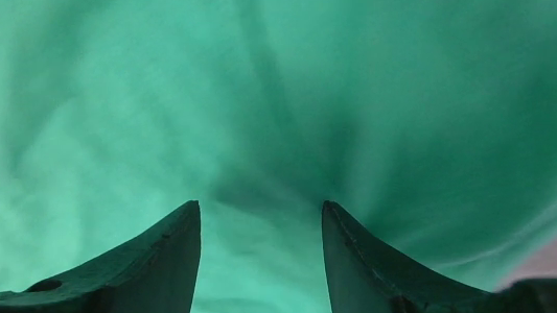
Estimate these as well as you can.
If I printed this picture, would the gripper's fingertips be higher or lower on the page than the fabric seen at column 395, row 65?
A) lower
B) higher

A

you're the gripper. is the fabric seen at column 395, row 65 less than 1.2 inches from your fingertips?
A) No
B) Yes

A

